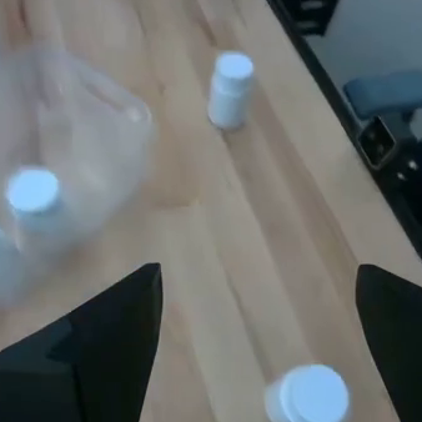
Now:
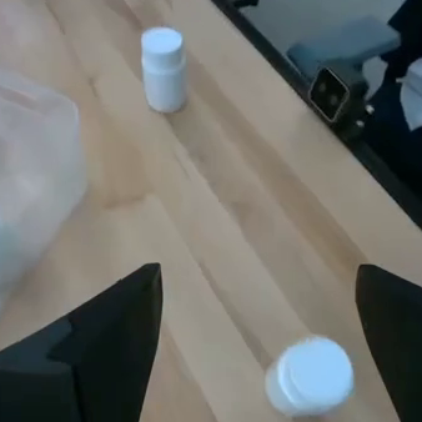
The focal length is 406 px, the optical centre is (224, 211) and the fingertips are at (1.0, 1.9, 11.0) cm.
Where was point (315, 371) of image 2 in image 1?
[314, 396]
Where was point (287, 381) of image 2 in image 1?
[287, 401]
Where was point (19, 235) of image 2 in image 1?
[75, 216]
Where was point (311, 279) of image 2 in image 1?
[325, 310]
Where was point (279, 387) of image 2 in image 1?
[279, 404]
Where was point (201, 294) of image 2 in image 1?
[222, 301]
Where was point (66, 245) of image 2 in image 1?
[111, 232]
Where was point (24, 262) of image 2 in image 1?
[74, 240]
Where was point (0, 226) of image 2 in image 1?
[62, 205]
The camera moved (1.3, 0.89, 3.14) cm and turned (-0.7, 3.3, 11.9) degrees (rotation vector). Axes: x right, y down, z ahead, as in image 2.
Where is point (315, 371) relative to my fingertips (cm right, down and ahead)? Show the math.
Same point in image 1: (314, 396)
Lens distortion: small
Corrected for the turn = (314, 396) rotated by (0.7, -3.3, -11.9) degrees = (324, 368)
Shift in x = 324 - 315 = 9 px, too small to triangulate
Depth by eye ≈ 23.3 cm
Right of the camera = (x - centre x) · depth / focal length = (315 - 224) · 23.3 / 406 = 5.2 cm
Down from the camera = (y - centre y) · depth / focal length = (371 - 211) · 23.3 / 406 = 9.2 cm
Offset = (right, down, depth) - fingertips = (5.2, 9.2, 23.3) - (1.0, 1.9, 11.0) = (4.2, 7.3, 12.3) cm
Between the fingers? no
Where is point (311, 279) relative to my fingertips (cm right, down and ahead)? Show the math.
Same point in image 1: (325, 310)
Lens distortion: small
Corrected for the turn = (325, 310) rotated by (0.7, -3.3, -11.9) degrees = (318, 283)
Shift in x = 318 - 311 = 7 px, too small to triangulate
Depth by eye ≈ 33.9 cm
Right of the camera = (x - centre x) · depth / focal length = (311 - 224) · 33.9 / 406 = 7.3 cm
Down from the camera = (y - centre y) · depth / focal length = (279 - 211) · 33.9 / 406 = 5.7 cm
Offset = (right, down, depth) - fingertips = (7.3, 5.7, 33.9) - (1.0, 1.9, 11.0) = (6.3, 3.8, 22.9) cm
Between the fingers? no
